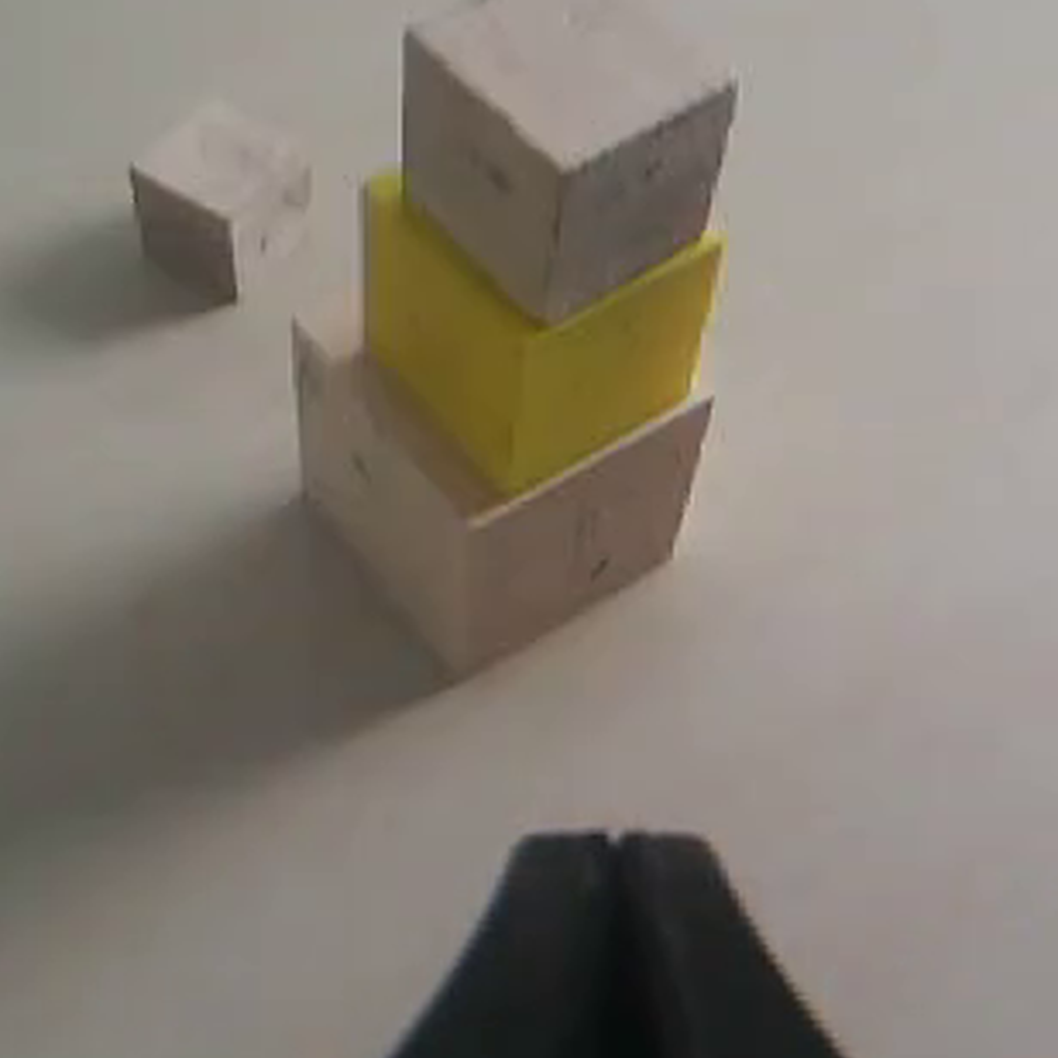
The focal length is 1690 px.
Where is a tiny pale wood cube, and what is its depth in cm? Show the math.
Location: (224, 183)
Opposite edges: (152, 260), (286, 136)
Apparent span = sqrt((286 - 152)^2 + (260 - 136)^2) = 183 px
Physical span ≈ 5.8 cm
Distance = focal length * physical span / apparent span = 1690 * 5.8 / 183 = 53.6 cm
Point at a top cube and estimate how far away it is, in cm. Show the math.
Location: (568, 125)
Opposite edges: (446, 12), (680, 245)
Apparent span = sqrt((680 - 446)^2 + (245 - 12)^2) = 330 px
Physical span ≈ 7.0 cm
Distance = focal length * physical span / apparent span = 1690 * 7.0 / 330 = 35.8 cm
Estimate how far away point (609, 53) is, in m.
0.34
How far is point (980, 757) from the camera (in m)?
0.47
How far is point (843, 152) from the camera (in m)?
0.61
